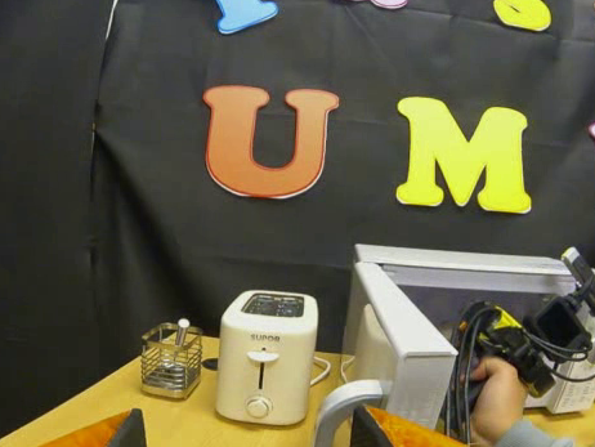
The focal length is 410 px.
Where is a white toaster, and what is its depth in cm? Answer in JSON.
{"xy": [267, 327], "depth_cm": 47.1}
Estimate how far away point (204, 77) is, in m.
0.912
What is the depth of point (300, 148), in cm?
89.8
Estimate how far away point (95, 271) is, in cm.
92.1
